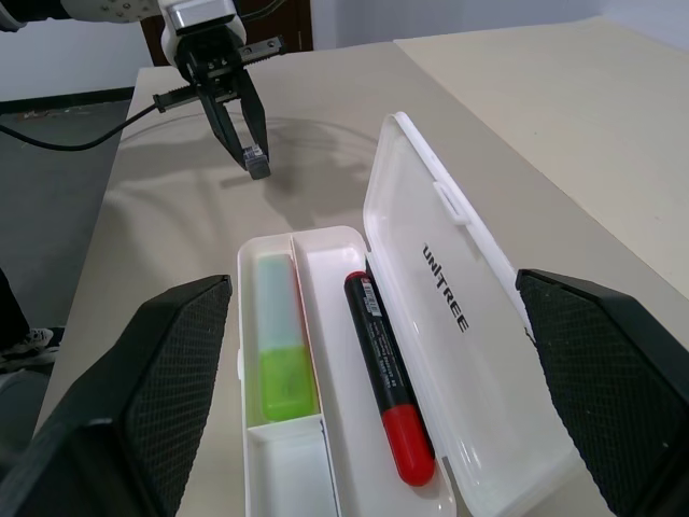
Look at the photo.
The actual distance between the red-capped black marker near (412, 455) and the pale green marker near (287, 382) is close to 69 mm.
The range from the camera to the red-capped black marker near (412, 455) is 188 mm.
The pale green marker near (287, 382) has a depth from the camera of 215 mm.
